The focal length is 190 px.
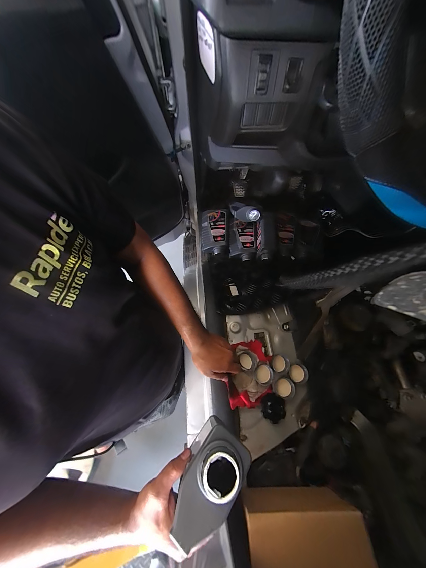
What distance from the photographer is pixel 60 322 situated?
19.0 cm

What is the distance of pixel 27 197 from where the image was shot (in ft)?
0.56

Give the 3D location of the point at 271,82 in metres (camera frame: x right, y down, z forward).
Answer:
(0.091, -0.318, 0.298)

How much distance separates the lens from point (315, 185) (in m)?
0.90

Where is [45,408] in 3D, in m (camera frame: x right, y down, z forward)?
(-0.162, 0.121, 0.184)

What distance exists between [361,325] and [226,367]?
0.46 meters

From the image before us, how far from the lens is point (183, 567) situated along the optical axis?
33.2 centimetres

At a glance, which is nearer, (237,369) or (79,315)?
(79,315)

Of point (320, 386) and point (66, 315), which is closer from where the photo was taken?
point (66, 315)

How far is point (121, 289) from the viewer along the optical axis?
0.856 ft

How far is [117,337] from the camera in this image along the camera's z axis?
0.27 m

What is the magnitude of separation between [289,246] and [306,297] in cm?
29.9

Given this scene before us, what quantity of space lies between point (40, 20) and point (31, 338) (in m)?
0.55

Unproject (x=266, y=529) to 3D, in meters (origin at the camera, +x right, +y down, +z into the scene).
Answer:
(0.091, 0.416, 0.320)

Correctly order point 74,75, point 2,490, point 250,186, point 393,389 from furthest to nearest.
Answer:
point 250,186 → point 393,389 → point 74,75 → point 2,490

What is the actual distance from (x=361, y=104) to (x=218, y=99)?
0.893ft

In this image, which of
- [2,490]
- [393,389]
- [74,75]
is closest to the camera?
[2,490]

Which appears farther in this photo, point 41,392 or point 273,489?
point 273,489

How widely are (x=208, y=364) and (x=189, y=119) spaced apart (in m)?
0.68

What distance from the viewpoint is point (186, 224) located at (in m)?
1.11

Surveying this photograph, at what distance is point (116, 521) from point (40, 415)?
0.22m

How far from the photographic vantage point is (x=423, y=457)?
0.49 m

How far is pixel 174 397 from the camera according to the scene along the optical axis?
0.49m
